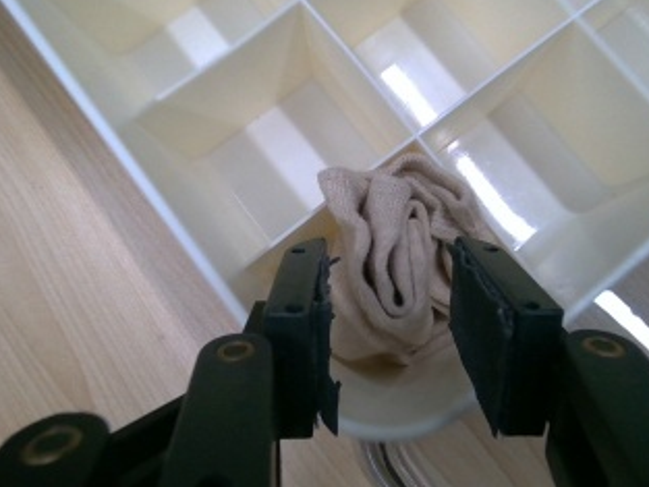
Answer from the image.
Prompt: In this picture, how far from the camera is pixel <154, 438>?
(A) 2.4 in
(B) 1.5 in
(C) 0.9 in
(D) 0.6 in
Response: A

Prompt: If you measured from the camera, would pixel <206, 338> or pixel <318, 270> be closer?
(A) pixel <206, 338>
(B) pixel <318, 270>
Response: B

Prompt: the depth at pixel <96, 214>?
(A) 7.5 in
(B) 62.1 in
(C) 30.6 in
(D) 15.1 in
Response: A

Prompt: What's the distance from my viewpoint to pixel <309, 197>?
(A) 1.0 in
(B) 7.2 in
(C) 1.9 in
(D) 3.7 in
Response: B

